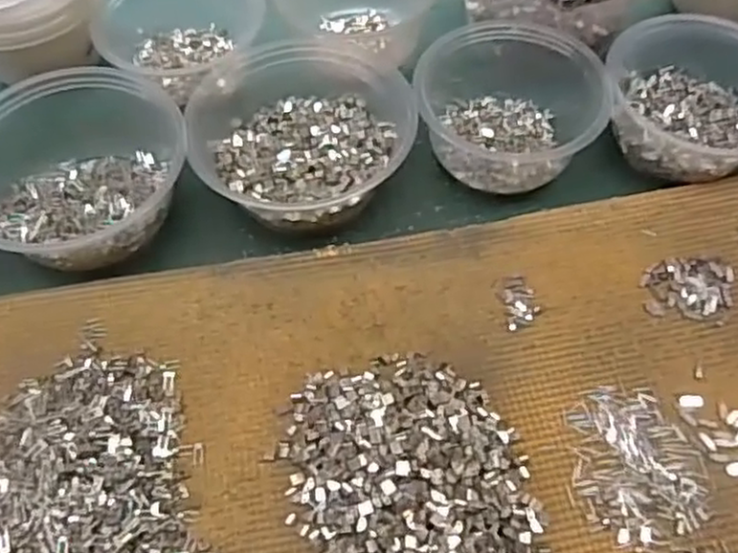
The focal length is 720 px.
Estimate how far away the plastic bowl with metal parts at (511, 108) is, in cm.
44.7
